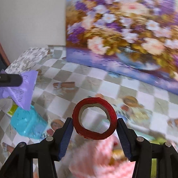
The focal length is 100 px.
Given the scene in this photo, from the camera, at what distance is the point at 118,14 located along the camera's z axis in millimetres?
251

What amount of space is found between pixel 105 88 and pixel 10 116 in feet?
1.331

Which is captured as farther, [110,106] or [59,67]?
[59,67]

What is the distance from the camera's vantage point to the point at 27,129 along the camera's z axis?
197mm

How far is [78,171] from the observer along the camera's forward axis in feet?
0.523

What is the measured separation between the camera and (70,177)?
184 mm

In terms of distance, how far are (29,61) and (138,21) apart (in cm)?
61.0

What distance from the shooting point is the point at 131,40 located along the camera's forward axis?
11.34 inches

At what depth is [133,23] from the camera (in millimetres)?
248

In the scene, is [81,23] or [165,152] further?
[81,23]

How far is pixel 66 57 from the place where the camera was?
0.450 meters

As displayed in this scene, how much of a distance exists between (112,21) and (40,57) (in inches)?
17.89

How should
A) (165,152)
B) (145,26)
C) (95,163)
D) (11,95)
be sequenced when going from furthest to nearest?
(145,26) > (95,163) > (11,95) > (165,152)

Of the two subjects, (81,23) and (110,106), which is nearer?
(110,106)

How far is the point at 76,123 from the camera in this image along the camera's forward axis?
11.6 cm

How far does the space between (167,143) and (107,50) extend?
347mm

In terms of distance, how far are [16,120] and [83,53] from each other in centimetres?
34.6

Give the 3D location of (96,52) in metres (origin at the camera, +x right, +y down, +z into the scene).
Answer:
(0.028, -0.142, 0.372)

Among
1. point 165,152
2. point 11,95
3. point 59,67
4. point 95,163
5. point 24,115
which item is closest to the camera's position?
point 165,152

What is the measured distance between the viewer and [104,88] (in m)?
0.346

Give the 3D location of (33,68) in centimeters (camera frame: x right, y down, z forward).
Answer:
(-29.8, -11.4, 47.4)

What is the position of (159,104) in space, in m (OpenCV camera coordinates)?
(0.246, 0.052, 0.280)

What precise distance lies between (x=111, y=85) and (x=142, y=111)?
0.141 m
